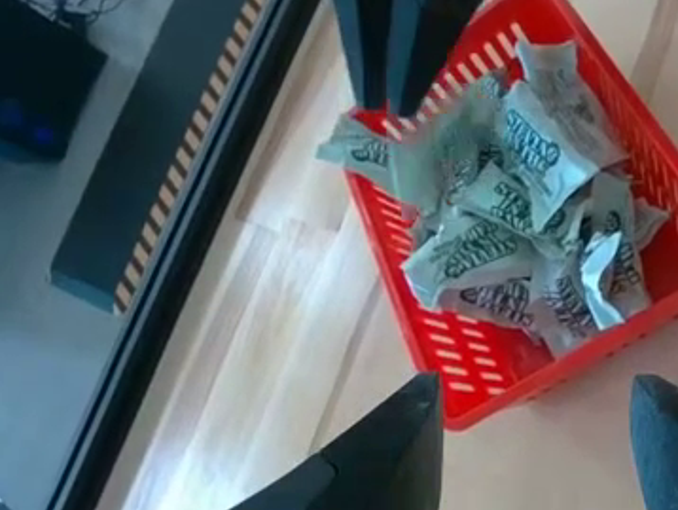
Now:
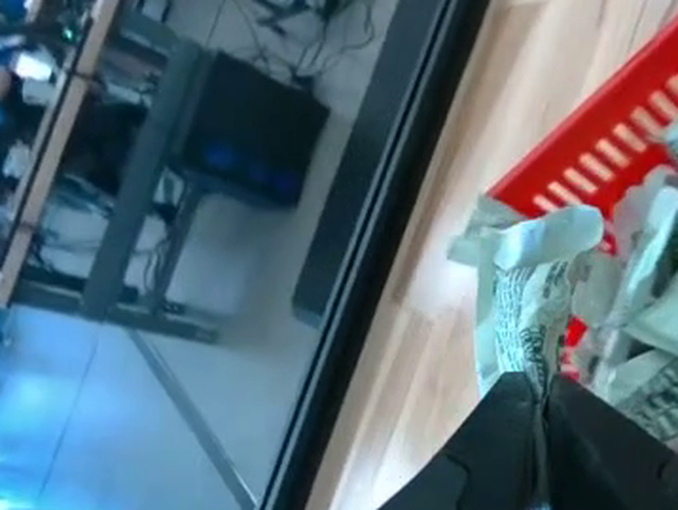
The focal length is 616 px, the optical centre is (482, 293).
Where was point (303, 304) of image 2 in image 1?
[67, 269]
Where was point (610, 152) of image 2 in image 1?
[439, 91]
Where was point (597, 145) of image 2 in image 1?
[431, 84]
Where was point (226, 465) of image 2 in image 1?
out of view
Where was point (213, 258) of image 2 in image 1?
out of view
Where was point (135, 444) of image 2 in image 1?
out of view
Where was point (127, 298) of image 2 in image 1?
out of view
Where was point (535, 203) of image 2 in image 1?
[382, 125]
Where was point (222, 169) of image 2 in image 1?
out of view
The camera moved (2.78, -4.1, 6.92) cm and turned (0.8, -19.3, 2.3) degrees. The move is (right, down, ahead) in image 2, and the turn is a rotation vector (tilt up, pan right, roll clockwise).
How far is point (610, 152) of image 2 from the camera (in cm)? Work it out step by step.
Match in image 1: (439, 91)
Lens distortion: small
Without the rotation = (439, 91) rotated by (-0.8, 19.3, -2.3) degrees = (642, 92)
Shift in y = 92 - 152 = -60 px
Pixels from centre = 92 - 293 = -201 px
Depth = (focal length × move down - pixels from centre × move ahead) / shift = (616 × (-4.1) - (-201) × 6.92) / (-60) = (-2525.6 - (-1390.92)) / (-60) = -1134.68 / (-60) = 18.9 cm
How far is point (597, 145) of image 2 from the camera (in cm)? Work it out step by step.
Match in image 1: (431, 84)
Lens distortion: small
Without the rotation = (431, 84) rotated by (-0.8, 19.3, -2.3) degrees = (633, 86)
Shift in y = 86 - 145 = -59 px
Pixels from centre = 86 - 293 = -207 px
Depth = (focal length × move down - pixels from centre × move ahead) / shift = (616 × (-4.1) - (-207) × 6.92) / (-59) = (-2525.6 - (-1432.44)) / (-59) = -1093.16 / (-59) = 18.5 cm
